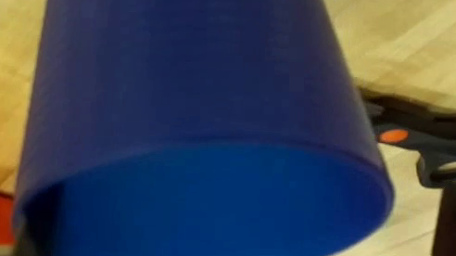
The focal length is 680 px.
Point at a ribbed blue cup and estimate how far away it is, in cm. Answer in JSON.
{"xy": [160, 134], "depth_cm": 11.3}
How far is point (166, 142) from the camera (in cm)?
11.2
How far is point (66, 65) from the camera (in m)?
0.14
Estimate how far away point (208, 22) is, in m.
0.13
